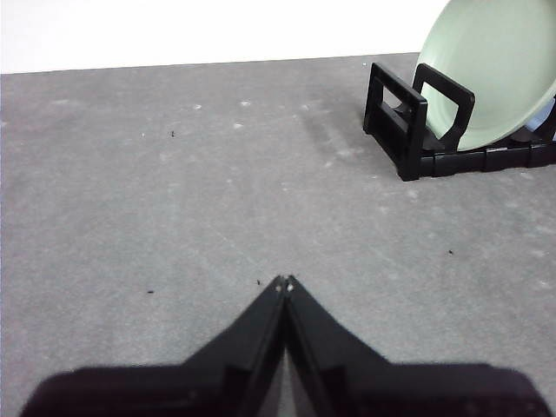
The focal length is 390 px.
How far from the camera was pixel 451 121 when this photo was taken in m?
0.411

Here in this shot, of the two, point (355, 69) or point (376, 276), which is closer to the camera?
point (376, 276)

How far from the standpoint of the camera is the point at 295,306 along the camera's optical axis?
0.106 metres

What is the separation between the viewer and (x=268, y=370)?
97 millimetres

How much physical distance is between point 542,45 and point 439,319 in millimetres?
264

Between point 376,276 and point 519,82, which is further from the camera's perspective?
point 519,82

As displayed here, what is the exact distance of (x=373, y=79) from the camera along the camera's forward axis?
438 millimetres

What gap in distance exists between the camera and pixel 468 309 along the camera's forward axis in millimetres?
253

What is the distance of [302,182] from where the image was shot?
0.377 m

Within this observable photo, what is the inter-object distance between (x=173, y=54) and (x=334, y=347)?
26.89 inches

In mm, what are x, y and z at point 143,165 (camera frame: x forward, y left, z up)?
(400, 143, 44)

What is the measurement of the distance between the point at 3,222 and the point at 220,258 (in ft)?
0.612

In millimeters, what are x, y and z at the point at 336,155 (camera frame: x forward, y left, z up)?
(421, -55, 58)

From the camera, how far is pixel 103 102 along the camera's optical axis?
1.756 feet

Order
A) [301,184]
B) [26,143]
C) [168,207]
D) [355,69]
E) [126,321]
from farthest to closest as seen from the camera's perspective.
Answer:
[355,69] → [26,143] → [301,184] → [168,207] → [126,321]

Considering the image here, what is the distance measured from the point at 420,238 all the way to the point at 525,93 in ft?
0.549

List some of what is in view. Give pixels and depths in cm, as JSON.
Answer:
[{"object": "green plate", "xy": [499, 70], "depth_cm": 38.4}]

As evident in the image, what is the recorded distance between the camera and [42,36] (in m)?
0.615
